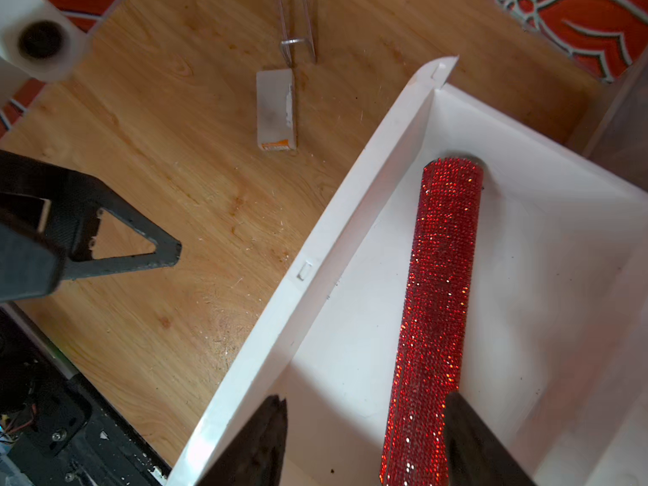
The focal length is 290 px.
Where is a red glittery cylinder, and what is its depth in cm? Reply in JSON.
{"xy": [434, 314], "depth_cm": 16.3}
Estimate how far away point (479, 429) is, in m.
0.08
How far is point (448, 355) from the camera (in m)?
0.16
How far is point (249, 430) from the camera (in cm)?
7.6
